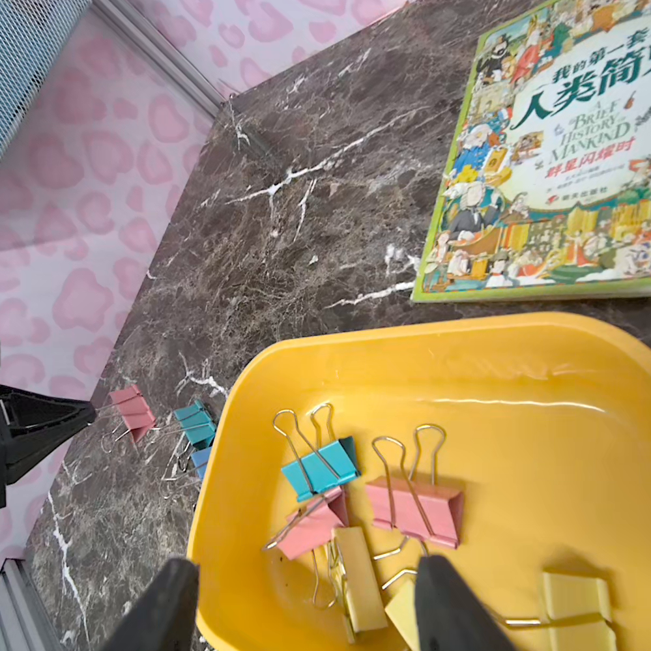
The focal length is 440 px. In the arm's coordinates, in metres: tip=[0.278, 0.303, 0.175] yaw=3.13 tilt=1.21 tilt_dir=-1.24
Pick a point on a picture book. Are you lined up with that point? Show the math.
Picture book: pixel (636, 173)
Where the gripper would land, going straight down: (539, 627)
Gap right in the picture ≈ 0.108 m
Gap up in the picture ≈ 0.188 m
Picture right, in the arm's axes = (cos(yaw), sin(yaw)) = (cos(3.13), sin(3.13)) = (-1.000, 0.012)
Picture up, in the arm's axes = (-sin(yaw), cos(yaw)) = (-0.012, -1.000)
Move = gap right × picture right + gap up × picture up = 0.108 × (-1.000, 0.012) + 0.188 × (-0.012, -1.000) = (-0.110, -0.187) m
Goal = tip + move = (0.278, 0.303) + (-0.110, -0.187) = (0.168, 0.116) m
Length of the move = √((-0.110)² + (-0.187)²) = 0.217 m
Lined up (within 0.02 m)? 0.217 ≥ 0.02, so no
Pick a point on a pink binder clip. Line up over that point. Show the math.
Pink binder clip: pixel (305, 534)
Where the gripper would land, going straight down: (539, 627)
Gap right in the picture ≈ -0.117 m
Gap up in the picture ≈ 0.049 m
Picture right, in the arm's axes = (cos(yaw), sin(yaw)) = (cos(3.13), sin(3.13)) = (-1.000, 0.012)
Picture up, in the arm's axes = (-sin(yaw), cos(yaw)) = (-0.012, -1.000)
Move = gap right × picture right + gap up × picture up = -0.117 × (-1.000, 0.012) + 0.049 × (-0.012, -1.000) = (0.116, -0.050) m
Goal = tip + move = (0.278, 0.303) + (0.116, -0.050) = (0.394, 0.253) m
Length of the move = √(0.116² + (-0.050)²) = 0.126 m
Lined up before the move (within 0.02 m)? 0.126 ≥ 0.02, so no
